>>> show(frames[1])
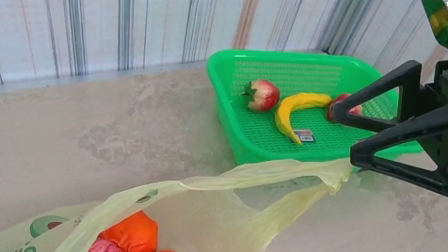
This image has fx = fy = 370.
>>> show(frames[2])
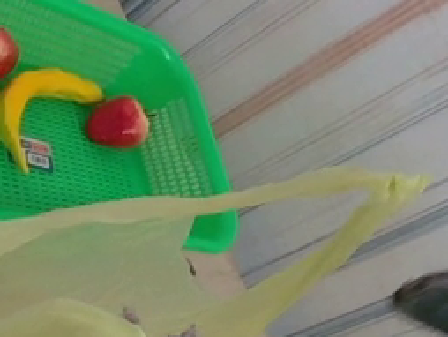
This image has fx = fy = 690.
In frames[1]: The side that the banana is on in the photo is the right.
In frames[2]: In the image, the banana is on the left.
